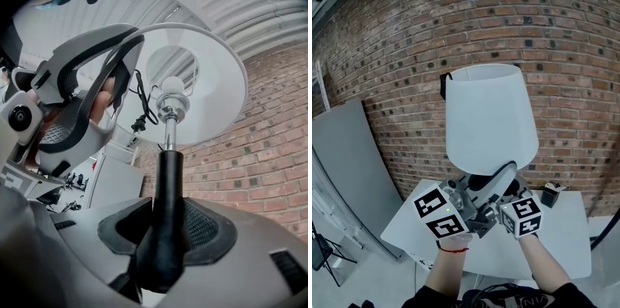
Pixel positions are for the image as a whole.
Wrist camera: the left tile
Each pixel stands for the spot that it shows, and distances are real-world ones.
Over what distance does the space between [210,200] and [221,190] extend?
0.301ft

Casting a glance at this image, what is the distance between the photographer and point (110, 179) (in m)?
0.901

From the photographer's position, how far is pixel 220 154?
1.553 ft

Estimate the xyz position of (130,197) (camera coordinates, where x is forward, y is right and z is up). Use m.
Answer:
(0.969, -0.268, -0.480)

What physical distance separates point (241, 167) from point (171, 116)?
0.498 meters

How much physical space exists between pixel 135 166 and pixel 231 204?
62.94 inches

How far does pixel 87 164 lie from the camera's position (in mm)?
4955

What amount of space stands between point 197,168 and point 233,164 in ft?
0.804

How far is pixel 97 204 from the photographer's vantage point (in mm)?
767

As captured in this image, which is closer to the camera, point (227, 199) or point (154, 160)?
point (227, 199)

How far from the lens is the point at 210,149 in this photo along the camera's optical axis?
1.808ft

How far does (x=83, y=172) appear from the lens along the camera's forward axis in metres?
4.733

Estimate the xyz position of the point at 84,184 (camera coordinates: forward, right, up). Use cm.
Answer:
(456.9, -403.3, -168.9)

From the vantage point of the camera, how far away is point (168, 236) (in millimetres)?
79

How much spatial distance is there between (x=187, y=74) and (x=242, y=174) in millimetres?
1165

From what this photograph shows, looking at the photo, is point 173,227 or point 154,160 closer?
point 173,227

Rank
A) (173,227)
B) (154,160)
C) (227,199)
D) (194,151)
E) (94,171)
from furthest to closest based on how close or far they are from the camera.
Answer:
(154,160) → (94,171) → (194,151) → (227,199) → (173,227)

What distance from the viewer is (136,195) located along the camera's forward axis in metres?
1.008

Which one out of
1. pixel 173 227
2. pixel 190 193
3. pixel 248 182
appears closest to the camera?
pixel 173 227

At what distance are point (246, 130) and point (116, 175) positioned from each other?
1.166 m

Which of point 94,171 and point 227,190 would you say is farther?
point 94,171

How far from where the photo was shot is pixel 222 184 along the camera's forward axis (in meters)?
0.402

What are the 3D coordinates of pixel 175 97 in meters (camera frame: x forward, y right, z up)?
(0.110, 0.027, 0.077)
